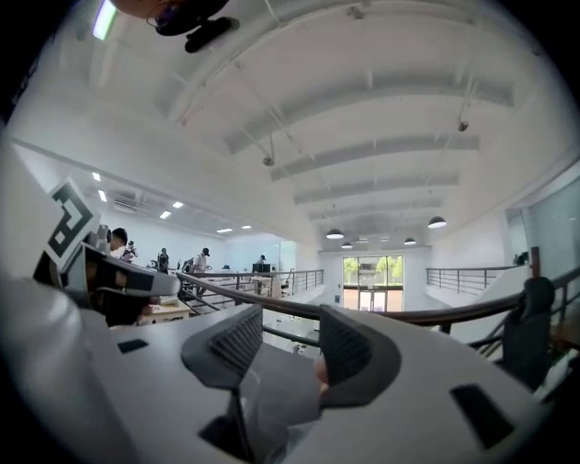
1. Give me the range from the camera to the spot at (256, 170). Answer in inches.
133.7 inches, roughly.
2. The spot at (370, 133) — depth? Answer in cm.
I'd estimate 223.3 centimeters.
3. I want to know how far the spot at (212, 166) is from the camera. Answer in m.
I'd say 2.316 meters.
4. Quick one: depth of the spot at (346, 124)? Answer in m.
Maybe 2.130 meters.
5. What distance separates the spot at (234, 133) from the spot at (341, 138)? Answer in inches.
roughly 84.2 inches
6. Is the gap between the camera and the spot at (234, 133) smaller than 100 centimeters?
nope
